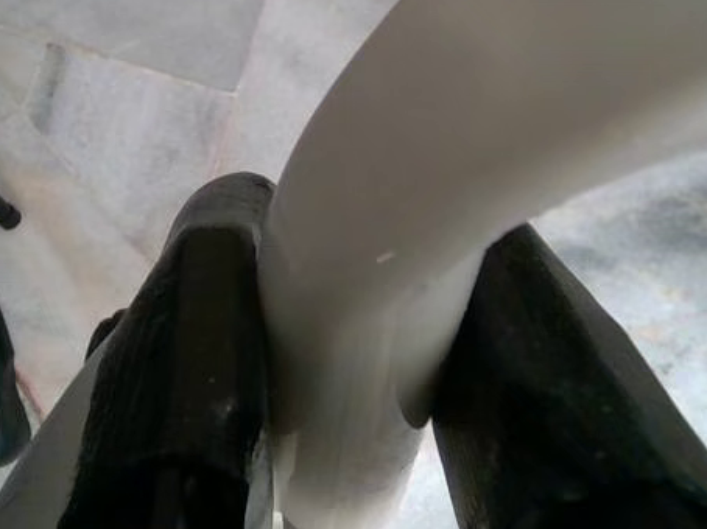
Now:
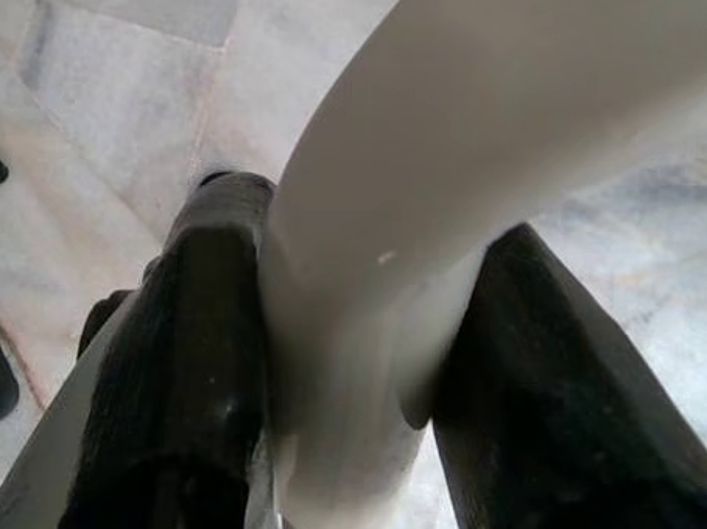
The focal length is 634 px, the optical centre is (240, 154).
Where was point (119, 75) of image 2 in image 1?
[130, 119]
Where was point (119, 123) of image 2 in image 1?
[130, 168]
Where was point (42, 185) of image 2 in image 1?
[54, 230]
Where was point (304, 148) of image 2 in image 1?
on the gripper
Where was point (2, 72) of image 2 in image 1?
[14, 116]
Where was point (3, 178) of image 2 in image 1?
[16, 222]
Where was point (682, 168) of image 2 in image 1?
[702, 218]
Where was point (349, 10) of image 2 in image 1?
hidden
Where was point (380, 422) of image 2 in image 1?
on the gripper
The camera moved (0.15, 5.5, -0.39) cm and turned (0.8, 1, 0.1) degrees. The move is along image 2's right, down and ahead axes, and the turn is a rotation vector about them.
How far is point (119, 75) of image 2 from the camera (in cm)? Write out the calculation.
Same point in image 1: (130, 119)
Lens distortion: small
Corrected for the turn = (130, 119) rotated by (-0.8, -1, -0.1) degrees = (119, 128)
Shift in y = 128 - 75 = 53 px
Pixels from centre = 128 - 154 = -26 px
Depth = (focal length * move down - pixels from centre * move ahead) / shift = (634 * 5.5 - (-26) * (-0.39)) / 53 = (3487 - 10.14) / 53 = 3476.86 / 53 = 65.6 cm
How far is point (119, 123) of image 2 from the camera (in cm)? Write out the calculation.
Same point in image 1: (130, 168)
Lens distortion: small
Corrected for the turn = (130, 168) rotated by (-0.8, -1, -0.1) degrees = (119, 177)
Shift in y = 177 - 123 = 54 px
Pixels from centre = 177 - 154 = 23 px
Depth = (focal length * move down - pixels from centre * move ahead) / shift = (634 * 5.5 - 23 * (-0.39)) / 54 = (3487 - (-8.97)) / 54 = 3495.97 / 54 = 64.7 cm
